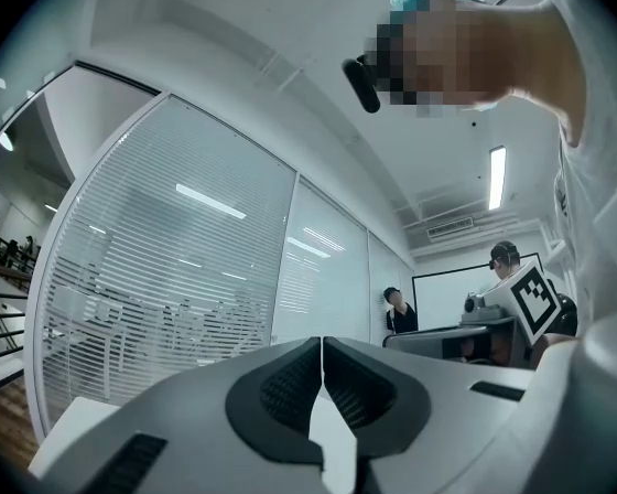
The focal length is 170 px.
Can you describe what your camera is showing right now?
I see a bright indoor room through a wide fisheye view, with my dark gripper jaws at the bottom and glass partitions with blinds along the left. Someone with a pixelated face leans in at the upper right, wearing a dark device near their head. Farther back, two people in dark headwear are near some equipment and a whiteboard-like panel, and there's a white panel with a black-and-white square marker.
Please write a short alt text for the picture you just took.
Fisheye view past a gripper of people in a bright room with glass partitions.
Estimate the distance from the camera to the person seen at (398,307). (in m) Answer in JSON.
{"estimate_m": 1.57}
